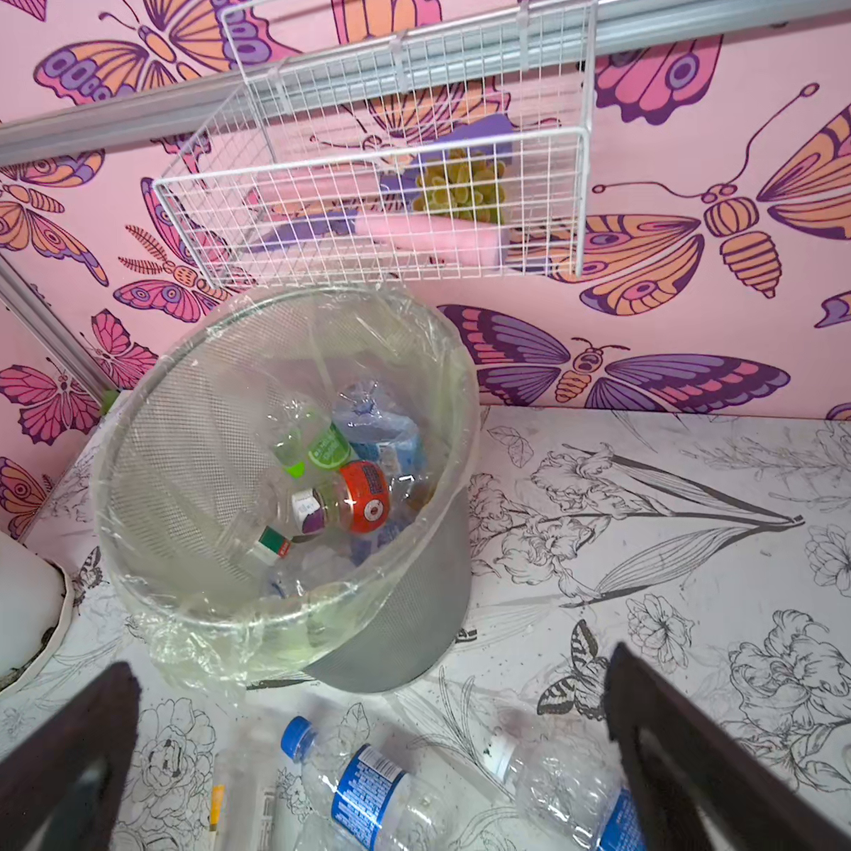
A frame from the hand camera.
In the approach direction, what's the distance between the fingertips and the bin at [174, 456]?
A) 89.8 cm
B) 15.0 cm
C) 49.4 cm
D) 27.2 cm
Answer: D
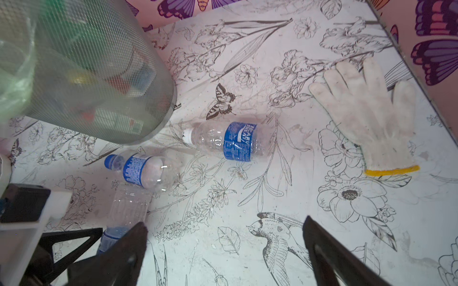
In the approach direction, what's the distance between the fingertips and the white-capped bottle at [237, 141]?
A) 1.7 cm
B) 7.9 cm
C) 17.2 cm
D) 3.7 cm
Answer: C
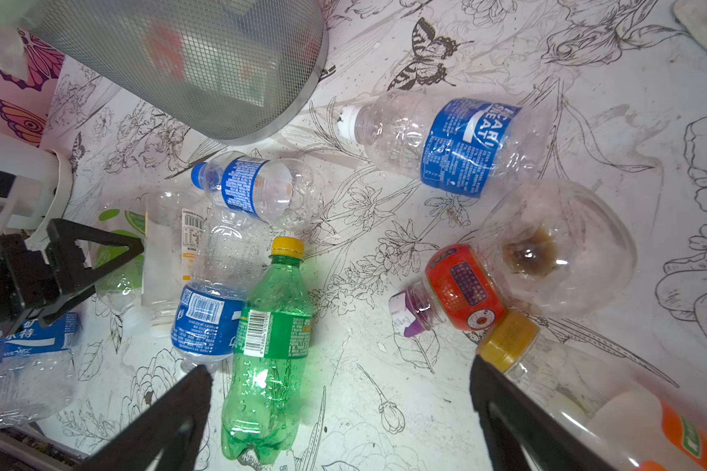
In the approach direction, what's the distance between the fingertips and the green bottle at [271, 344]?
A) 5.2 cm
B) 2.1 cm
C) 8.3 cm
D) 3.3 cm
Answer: C
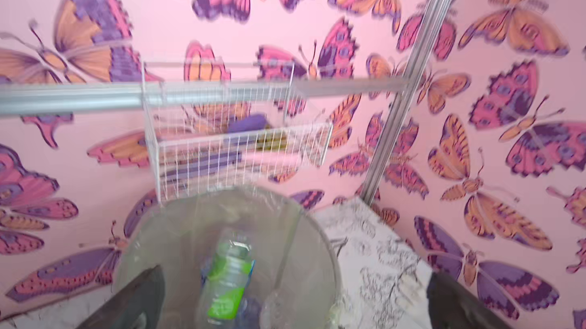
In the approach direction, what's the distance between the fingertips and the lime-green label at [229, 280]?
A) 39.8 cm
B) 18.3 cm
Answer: B
